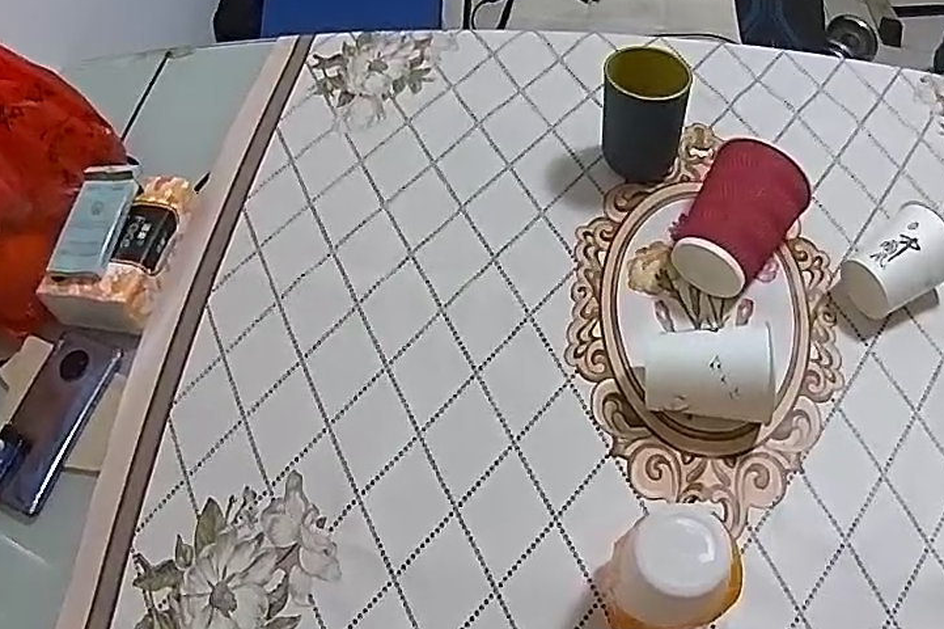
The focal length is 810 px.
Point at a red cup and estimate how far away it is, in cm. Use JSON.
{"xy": [737, 212], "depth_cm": 56.5}
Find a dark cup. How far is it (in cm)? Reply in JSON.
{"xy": [646, 113], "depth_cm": 58.9}
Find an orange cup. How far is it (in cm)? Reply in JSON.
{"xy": [671, 574], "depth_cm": 42.0}
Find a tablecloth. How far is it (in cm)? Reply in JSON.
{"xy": [436, 464], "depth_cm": 55.5}
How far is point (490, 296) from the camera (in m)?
0.619
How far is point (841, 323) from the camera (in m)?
0.593
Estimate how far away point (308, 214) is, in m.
0.671
